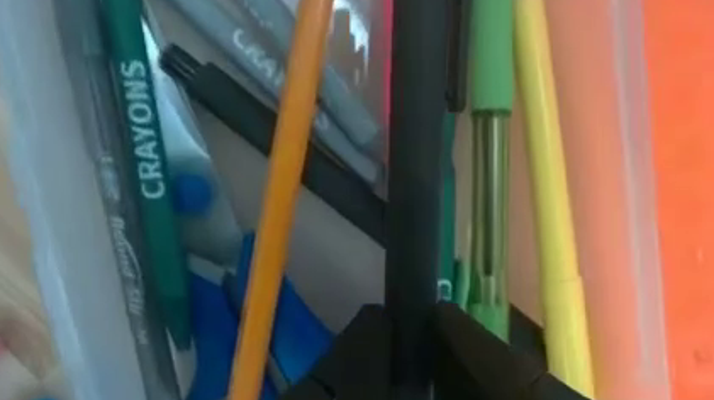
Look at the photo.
(1) The thin dark pen seen at (x=414, y=127): offset from the fingertips, in the hand frame in inches?
Solution: Right 0.0 in, up 1.5 in, forward 0.2 in.
